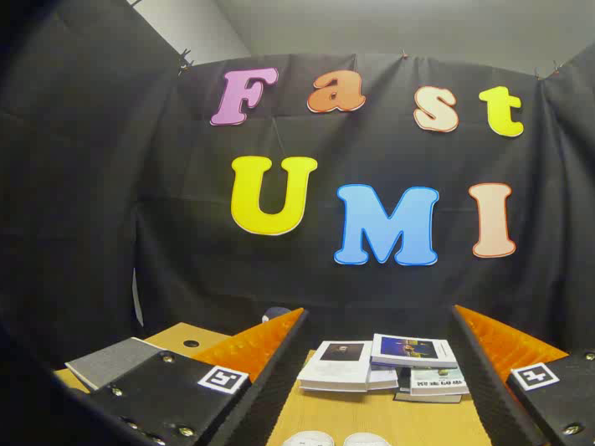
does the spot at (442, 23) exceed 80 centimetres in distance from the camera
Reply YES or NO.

YES

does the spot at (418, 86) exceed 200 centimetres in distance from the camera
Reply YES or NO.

NO

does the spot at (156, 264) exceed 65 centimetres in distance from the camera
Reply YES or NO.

YES

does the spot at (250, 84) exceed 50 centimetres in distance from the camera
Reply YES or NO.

YES

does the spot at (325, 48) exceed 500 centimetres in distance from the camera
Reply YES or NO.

NO

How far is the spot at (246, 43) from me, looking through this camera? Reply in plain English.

The spot at (246, 43) sits 2635 millimetres from the camera.

